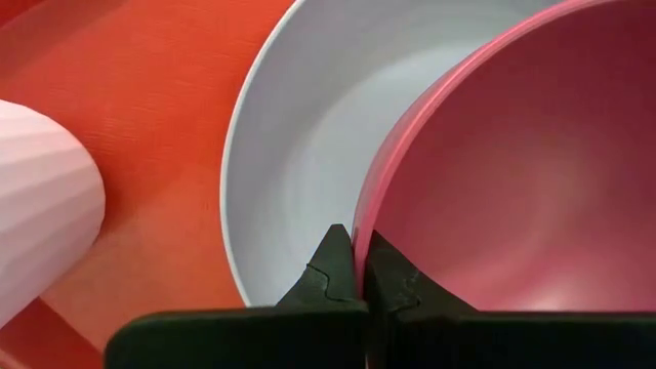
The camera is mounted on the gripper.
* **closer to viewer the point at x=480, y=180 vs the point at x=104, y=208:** point at x=480, y=180
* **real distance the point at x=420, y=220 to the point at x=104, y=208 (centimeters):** 15.1
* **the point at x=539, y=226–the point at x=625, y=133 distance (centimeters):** 4.8
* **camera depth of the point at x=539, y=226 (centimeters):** 14.6
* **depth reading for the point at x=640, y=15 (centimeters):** 10.0
